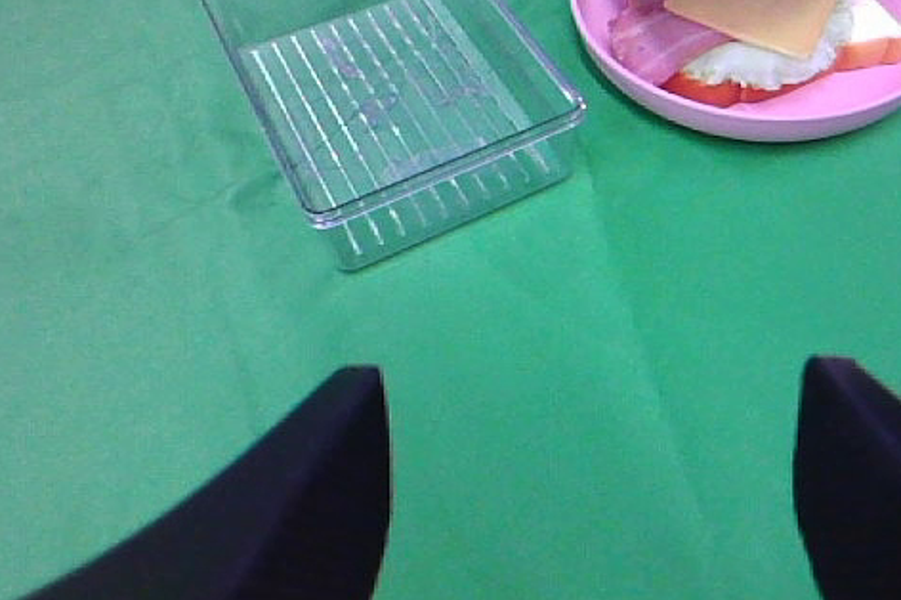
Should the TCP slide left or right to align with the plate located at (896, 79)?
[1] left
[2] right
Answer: [2] right
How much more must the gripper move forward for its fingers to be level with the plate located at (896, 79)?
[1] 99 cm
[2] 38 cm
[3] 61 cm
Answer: [2] 38 cm
